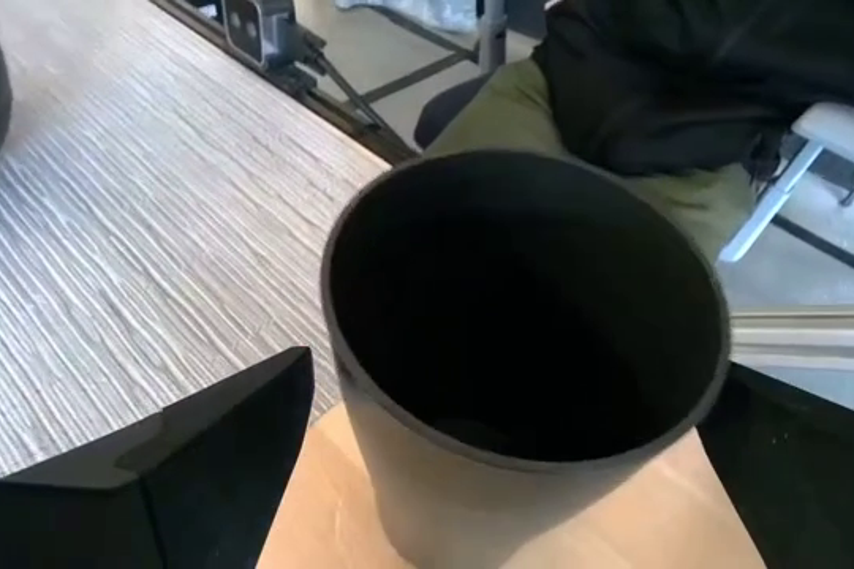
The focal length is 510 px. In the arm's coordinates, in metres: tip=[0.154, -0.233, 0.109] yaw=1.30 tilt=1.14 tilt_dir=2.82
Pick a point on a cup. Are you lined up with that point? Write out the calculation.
Cup: pixel (525, 348)
Where the gripper would land if lowered vertically: (455, 554)
Error right in the picture ≈ 0.009 m
Error up in the picture ≈ 0.026 m
Picture right, in the arm's axes = (cos(yaw), sin(yaw)) = (cos(1.30), sin(1.30)) = (0.267, 0.964)
Picture up, in the arm's axes = (-sin(yaw), cos(yaw)) = (-0.964, 0.267)
Move = error right × picture right + error up × picture up = 0.009 × (0.267, 0.964) + 0.026 × (-0.964, 0.267) = (-0.023, 0.016) m
Target = tip + move = (0.154, -0.233) + (-0.023, 0.016) = (0.131, -0.217) m
Distance to move = √((-0.023)² + 0.016²) = 0.028 m
Lined up (within 0.02 m)? 0.028 ≥ 0.02, so no
